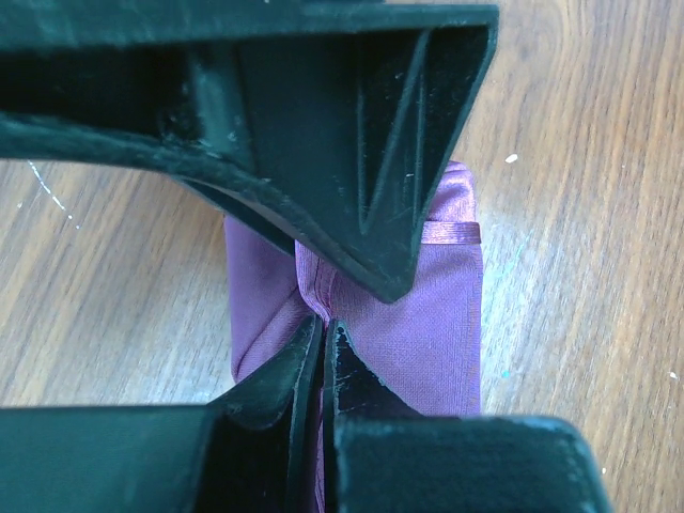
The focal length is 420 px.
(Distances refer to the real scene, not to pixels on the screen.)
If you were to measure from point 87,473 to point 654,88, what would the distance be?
24.9 cm

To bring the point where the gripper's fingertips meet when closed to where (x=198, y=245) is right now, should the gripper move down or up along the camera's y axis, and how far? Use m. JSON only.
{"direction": "up", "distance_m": 0.030}

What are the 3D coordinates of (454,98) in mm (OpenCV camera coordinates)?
(24, -37, 95)

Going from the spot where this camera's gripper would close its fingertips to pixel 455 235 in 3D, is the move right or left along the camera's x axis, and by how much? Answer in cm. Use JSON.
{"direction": "right", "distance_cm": 5.1}

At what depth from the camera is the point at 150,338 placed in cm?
16.0

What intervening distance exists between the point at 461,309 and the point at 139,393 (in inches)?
5.05

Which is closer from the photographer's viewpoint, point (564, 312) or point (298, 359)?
point (298, 359)

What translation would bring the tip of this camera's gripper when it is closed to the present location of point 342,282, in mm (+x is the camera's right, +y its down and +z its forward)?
(6, -16, 7)

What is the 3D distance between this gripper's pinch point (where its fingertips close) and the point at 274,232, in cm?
3.9

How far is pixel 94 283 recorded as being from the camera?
0.531 ft

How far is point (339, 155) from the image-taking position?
84 mm

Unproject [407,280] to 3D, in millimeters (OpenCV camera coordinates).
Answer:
(18, 6, 126)

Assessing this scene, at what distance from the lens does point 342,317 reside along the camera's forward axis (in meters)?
0.156

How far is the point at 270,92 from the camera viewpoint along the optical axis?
0.066m

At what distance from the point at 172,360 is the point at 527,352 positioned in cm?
14.1

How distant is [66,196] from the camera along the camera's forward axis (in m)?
0.167

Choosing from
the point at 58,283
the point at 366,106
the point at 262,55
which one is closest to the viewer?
the point at 262,55

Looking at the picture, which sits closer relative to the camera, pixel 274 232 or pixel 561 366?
pixel 274 232

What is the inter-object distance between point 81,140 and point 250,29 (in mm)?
24

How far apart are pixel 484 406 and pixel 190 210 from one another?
0.465 feet

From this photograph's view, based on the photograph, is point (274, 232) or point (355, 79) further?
point (274, 232)

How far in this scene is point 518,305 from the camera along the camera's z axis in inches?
6.75

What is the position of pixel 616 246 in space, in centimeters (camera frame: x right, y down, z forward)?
(11.6, -0.6, 17.9)

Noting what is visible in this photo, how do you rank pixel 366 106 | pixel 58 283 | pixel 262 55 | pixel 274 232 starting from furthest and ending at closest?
pixel 58 283, pixel 274 232, pixel 366 106, pixel 262 55

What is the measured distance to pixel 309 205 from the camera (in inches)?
3.18

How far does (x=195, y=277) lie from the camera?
0.165 meters

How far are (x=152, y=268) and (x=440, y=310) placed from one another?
11.5cm
